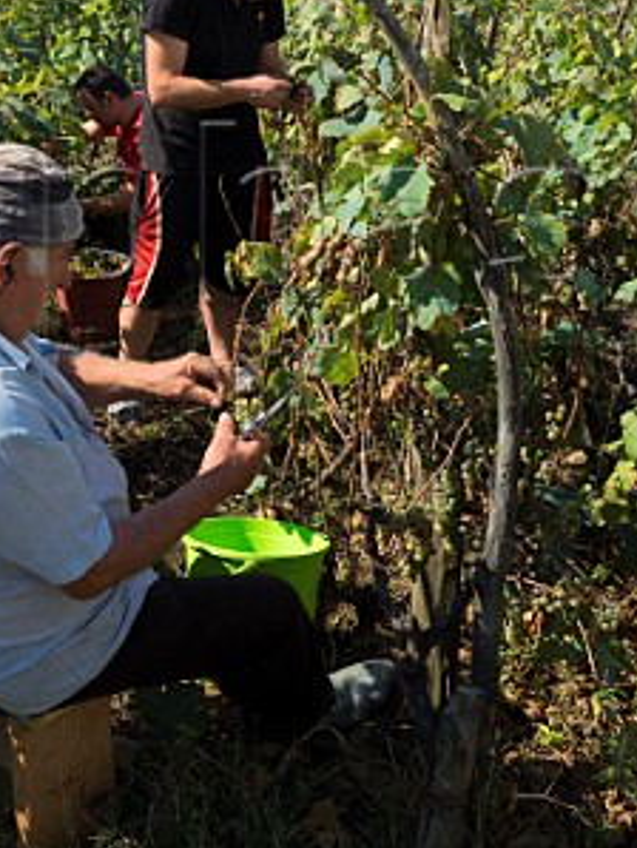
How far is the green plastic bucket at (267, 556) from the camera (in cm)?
269.3
